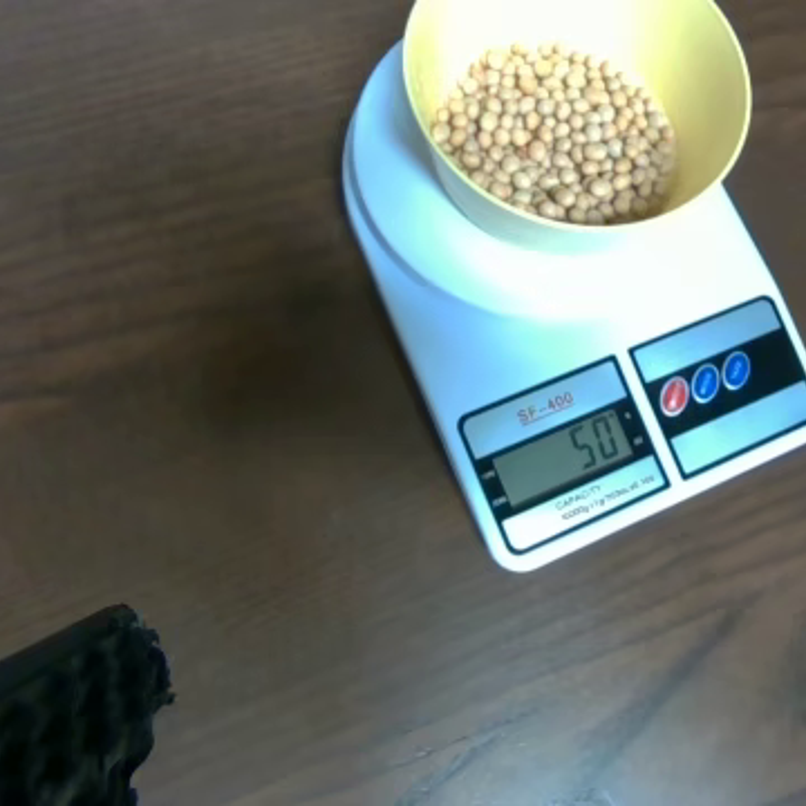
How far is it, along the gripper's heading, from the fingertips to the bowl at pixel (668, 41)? 235 mm from the fingertips.
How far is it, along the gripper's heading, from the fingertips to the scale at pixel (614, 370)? 187 mm from the fingertips.
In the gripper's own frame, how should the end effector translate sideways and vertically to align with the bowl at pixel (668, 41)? Move the gripper 61 mm to the right and 75 mm up.
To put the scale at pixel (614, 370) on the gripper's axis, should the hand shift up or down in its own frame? Go down.
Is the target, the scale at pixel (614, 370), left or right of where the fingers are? Right, that's it.
